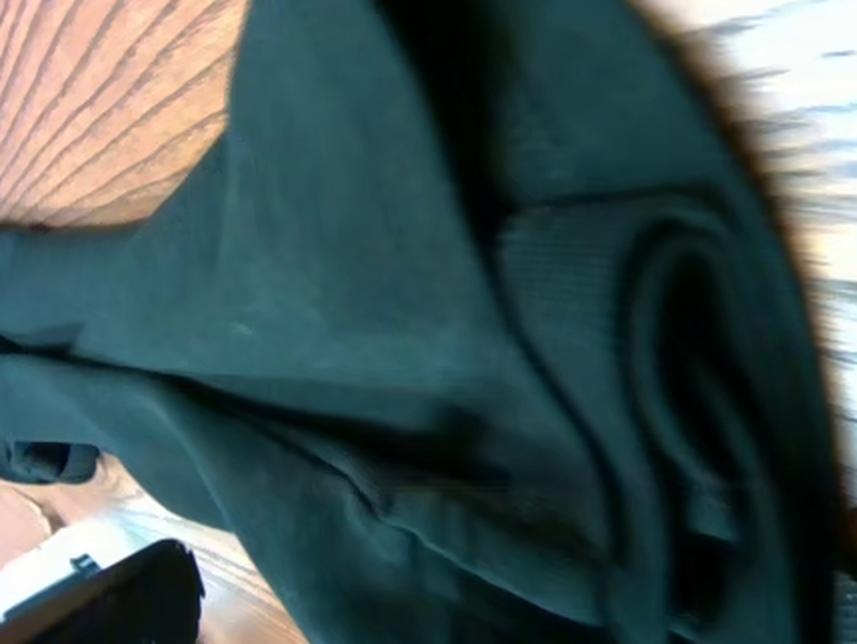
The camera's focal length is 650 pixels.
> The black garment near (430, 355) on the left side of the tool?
Yes
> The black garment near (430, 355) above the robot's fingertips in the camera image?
Yes.
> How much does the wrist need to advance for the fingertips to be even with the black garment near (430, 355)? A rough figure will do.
3 cm in the pointing direction.
